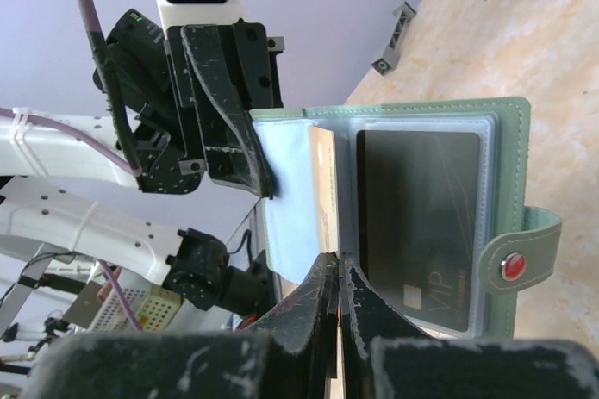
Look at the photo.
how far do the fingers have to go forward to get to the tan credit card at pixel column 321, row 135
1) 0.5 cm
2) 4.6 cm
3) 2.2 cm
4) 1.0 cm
2)
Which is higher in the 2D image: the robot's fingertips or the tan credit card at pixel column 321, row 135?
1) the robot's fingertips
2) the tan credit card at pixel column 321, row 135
2)
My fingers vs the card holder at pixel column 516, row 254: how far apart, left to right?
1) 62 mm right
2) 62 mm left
1)
